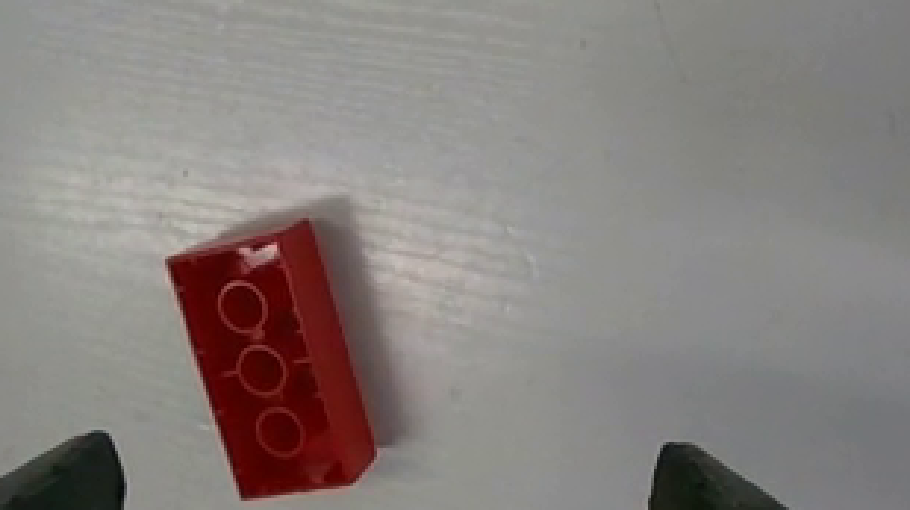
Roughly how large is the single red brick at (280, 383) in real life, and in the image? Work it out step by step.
Actual size ≈ 6.4 cm
Opposite edges: (239, 239), (311, 491)
Size in the image = √((311 − 239)² + (491 − 239)²) = 262 px
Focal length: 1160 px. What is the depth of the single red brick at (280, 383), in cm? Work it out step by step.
Depth = focal length × actual size / size in the image = 1160 × 6.4 / 262 = 28.3 cm
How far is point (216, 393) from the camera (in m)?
0.285
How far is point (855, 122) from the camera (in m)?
0.244
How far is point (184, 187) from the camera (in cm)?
29.5
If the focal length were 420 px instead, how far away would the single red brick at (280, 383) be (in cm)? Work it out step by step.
Depth = focal length × actual size / size in the image = 420 × 6.4 / 262 = 10.3 cm
